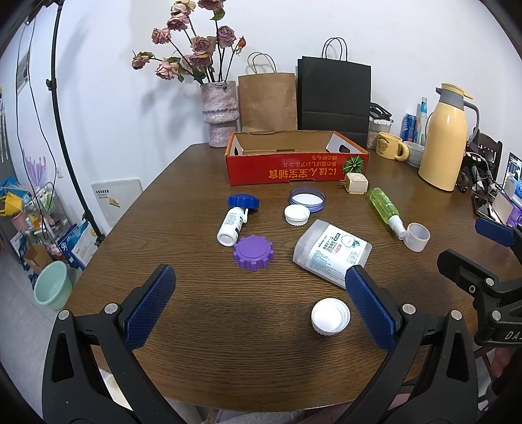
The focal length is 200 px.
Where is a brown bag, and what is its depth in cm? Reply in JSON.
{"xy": [267, 96], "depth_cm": 62.8}
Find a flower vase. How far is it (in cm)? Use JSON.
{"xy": [220, 111], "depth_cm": 60.3}
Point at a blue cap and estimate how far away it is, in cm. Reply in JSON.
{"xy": [241, 201], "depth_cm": 32.0}
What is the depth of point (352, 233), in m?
0.295
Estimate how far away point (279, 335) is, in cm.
17.3
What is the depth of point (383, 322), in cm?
6.0
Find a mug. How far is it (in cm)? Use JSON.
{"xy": [388, 143], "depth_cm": 56.2}
